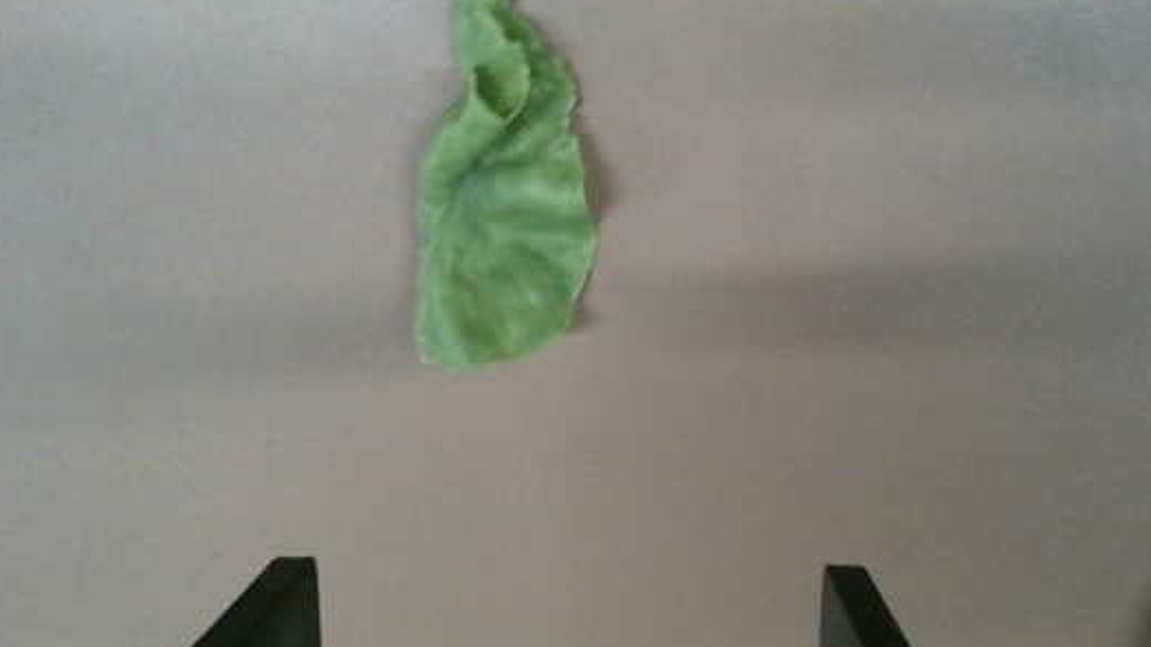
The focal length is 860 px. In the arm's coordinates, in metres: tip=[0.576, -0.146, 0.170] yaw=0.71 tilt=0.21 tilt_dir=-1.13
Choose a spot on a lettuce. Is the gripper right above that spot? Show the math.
Lettuce: pixel (496, 221)
Going straight down, the gripper lands at: (623, 316)
Error right in the image ≈ -0.044 m
Error up in the image ≈ 0.041 m
Image right, in the arm's axes = (cos(yaw), sin(yaw)) = (cos(0.71), sin(0.71)) = (0.758, 0.652)
Image up, in the arm's axes = (-sin(yaw), cos(yaw)) = (-0.652, 0.758)
Move = error right × image right + error up × image up = -0.044 × (0.758, 0.652) + 0.041 × (-0.652, 0.758) = (-0.060, 0.002) m
New position = tip + move = (0.576, -0.146) + (-0.060, 0.002) = (0.516, -0.144) m
Length of the move = √((-0.060)² + 0.002²) = 0.060 m
Lined up (within 0.02 m)? 0.060 ≥ 0.02, so no
